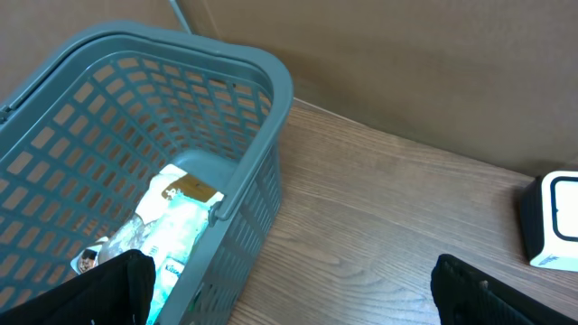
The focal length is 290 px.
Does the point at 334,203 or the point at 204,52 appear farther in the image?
the point at 334,203

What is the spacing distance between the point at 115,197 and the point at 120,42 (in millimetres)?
231

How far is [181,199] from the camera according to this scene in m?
0.468

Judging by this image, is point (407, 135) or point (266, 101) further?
point (407, 135)

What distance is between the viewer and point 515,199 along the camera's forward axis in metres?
0.475

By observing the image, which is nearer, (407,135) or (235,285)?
(235,285)

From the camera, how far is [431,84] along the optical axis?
1.441 ft

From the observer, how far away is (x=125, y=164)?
17.98 inches

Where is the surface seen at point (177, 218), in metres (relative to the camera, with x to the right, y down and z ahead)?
(-0.173, 0.086, 0.451)

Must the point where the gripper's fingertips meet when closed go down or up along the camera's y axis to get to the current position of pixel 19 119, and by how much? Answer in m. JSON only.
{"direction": "up", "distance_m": 0.081}

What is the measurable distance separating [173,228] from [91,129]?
179mm

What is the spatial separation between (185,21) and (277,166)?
0.473 metres

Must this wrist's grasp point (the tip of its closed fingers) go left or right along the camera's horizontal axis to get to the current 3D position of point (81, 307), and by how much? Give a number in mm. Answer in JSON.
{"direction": "left", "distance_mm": 47}

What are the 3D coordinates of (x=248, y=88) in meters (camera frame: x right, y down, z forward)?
(-0.047, -0.086, 0.335)

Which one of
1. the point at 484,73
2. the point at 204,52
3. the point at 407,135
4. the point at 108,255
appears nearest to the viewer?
the point at 204,52

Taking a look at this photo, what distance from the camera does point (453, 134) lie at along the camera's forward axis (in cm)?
50.1

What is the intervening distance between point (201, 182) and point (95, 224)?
168 mm

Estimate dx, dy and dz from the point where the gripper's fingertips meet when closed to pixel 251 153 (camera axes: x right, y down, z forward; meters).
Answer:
(-0.031, -0.041, 0.147)

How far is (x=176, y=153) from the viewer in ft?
1.761

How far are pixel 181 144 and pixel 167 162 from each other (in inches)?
1.64

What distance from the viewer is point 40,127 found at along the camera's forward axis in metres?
0.334

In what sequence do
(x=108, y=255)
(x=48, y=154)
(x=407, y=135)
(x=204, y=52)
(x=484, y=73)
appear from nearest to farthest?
(x=204, y=52)
(x=48, y=154)
(x=484, y=73)
(x=108, y=255)
(x=407, y=135)

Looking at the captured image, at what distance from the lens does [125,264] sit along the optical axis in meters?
0.084

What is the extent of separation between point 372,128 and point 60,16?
0.548 meters

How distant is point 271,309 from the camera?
444 mm

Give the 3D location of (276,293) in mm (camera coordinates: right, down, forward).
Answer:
(-20, 202, 453)

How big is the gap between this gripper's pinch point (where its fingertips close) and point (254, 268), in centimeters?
40.8
